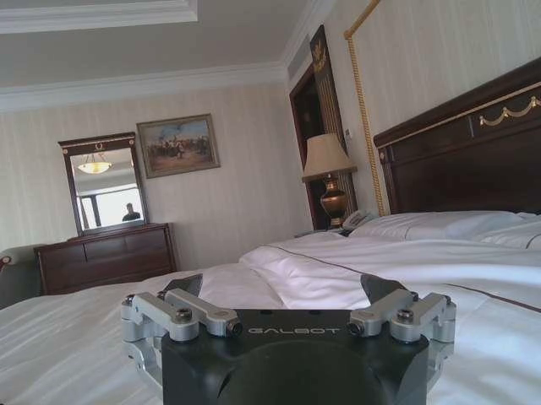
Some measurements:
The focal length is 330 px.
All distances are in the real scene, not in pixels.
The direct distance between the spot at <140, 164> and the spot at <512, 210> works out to 3.21 m.
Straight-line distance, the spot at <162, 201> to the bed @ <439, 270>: 3.29 m.
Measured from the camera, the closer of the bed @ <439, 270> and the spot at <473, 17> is the bed @ <439, 270>.
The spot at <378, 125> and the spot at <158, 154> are 2.32 m apart.
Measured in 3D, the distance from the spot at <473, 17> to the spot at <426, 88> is 0.37 m.
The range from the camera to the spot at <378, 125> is 2.18 m.
